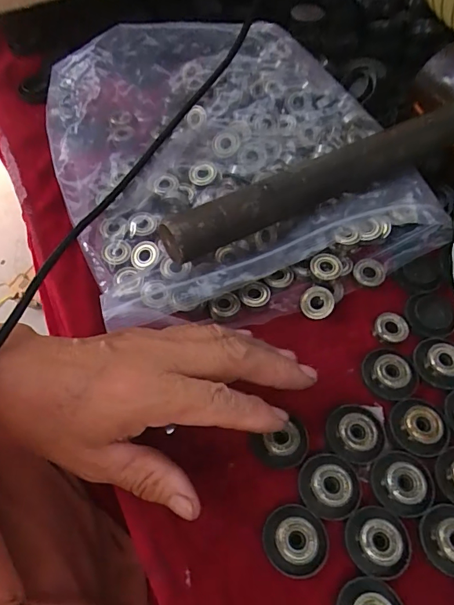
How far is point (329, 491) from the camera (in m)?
0.230
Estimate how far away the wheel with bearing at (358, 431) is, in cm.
25.4
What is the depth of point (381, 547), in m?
0.220
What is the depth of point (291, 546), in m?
0.218
